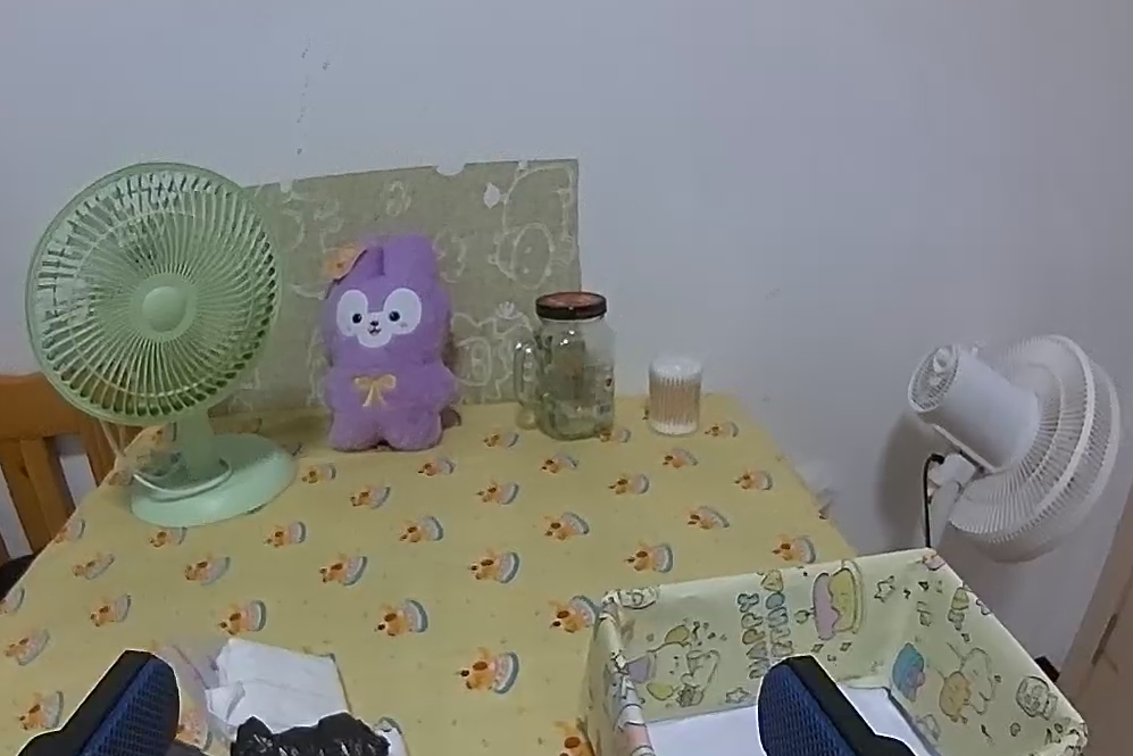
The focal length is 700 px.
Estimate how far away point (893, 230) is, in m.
0.72
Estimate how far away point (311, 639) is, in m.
0.46
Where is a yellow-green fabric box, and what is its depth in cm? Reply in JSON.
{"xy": [899, 623], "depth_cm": 33.1}
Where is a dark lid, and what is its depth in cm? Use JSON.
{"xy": [558, 305], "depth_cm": 67.3}
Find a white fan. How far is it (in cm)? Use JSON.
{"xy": [1025, 417], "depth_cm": 62.0}
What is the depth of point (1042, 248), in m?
0.71
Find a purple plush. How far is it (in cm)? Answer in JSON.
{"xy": [388, 387], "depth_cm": 69.7}
